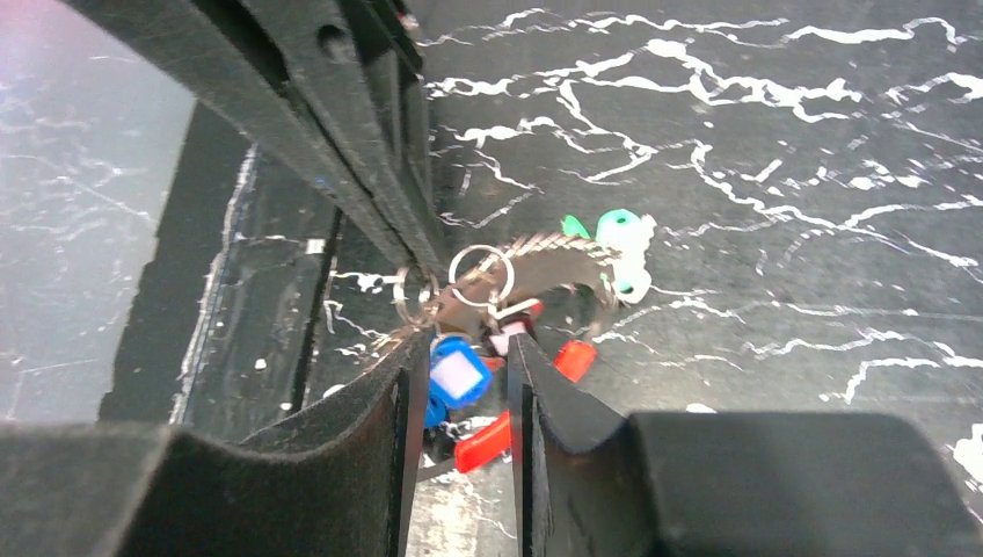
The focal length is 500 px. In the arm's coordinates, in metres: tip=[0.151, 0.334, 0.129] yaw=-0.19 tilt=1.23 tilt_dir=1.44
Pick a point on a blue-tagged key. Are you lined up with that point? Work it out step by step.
Blue-tagged key: pixel (459, 371)
Going straight down, the gripper lands at: (487, 367)
Error right in the picture ≈ -0.010 m
Error up in the picture ≈ -0.002 m
Picture right, in the arm's axes = (cos(yaw), sin(yaw)) = (cos(-0.19), sin(-0.19)) = (0.982, -0.189)
Picture up, in the arm's axes = (-sin(yaw), cos(yaw)) = (0.189, 0.982)
Move = error right × picture right + error up × picture up = -0.010 × (0.982, -0.189) + (-0.002) × (0.189, 0.982) = (-0.010, 0.000) m
Target = tip + move = (0.151, 0.334) + (-0.010, 0.000) = (0.141, 0.334) m
Distance to move = √((-0.010)² + 0.000²) = 0.010 m
Lined up (within 0.02 m)? 0.010 < 0.02, so yes
